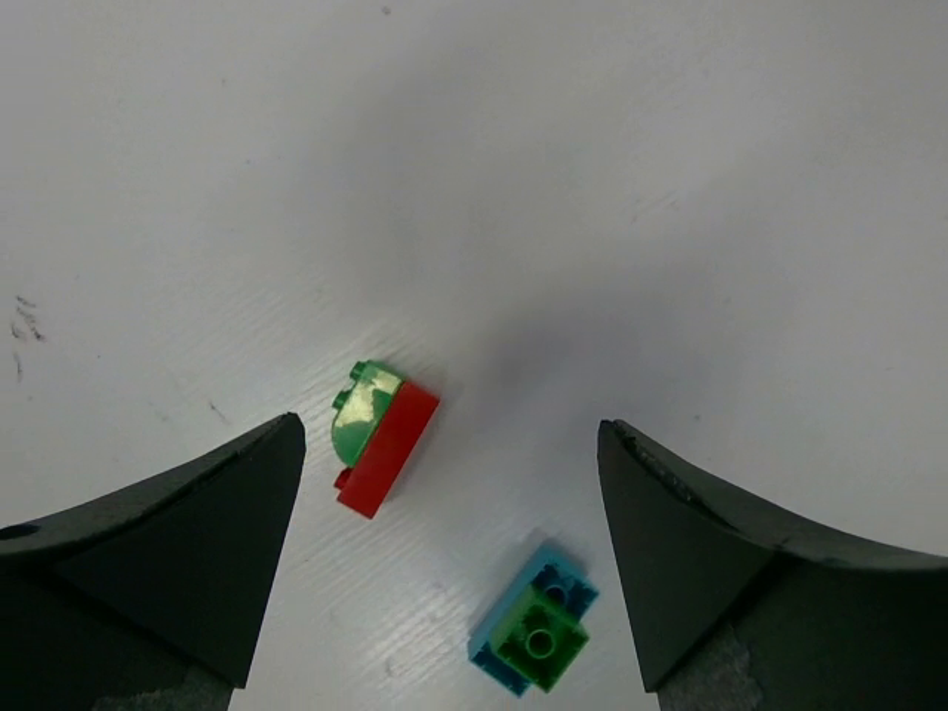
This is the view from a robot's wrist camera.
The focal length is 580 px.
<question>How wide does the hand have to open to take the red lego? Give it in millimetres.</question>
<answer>about 19 millimeters</answer>
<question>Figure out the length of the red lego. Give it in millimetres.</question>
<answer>about 64 millimeters</answer>
